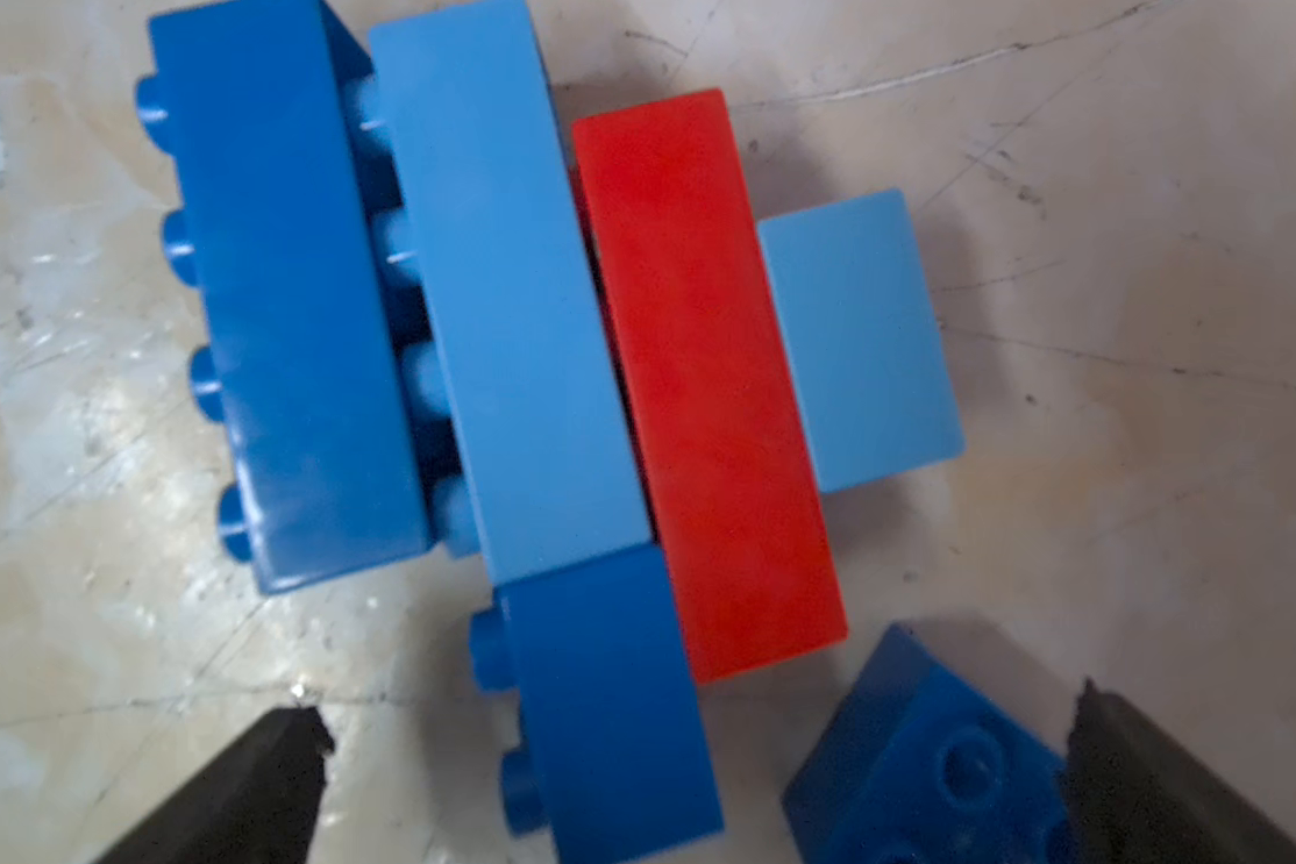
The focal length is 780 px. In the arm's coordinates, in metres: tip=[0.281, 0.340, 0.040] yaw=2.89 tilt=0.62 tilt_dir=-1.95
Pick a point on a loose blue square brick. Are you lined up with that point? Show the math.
Loose blue square brick: at (941, 826)
Going straight down, the gripper lands at: (689, 768)
Gap right in the picture ≈ 0.033 m
Gap up in the picture ≈ -0.009 m
Picture right, in the arm's axes = (cos(yaw), sin(yaw)) = (cos(2.89), sin(2.89)) = (-0.969, 0.249)
Picture up, in the arm's axes = (-sin(yaw), cos(yaw)) = (-0.249, -0.969)
Move = gap right × picture right + gap up × picture up = 0.033 × (-0.969, 0.249) + (-0.009) × (-0.249, -0.969) = (-0.030, 0.017) m
New position = tip + move = (0.281, 0.340) + (-0.030, 0.017) = (0.251, 0.357) m
Length of the move = √((-0.030)² + 0.017²) = 0.034 m
Lined up (within 0.02 m)? 0.034 ≥ 0.02, so no
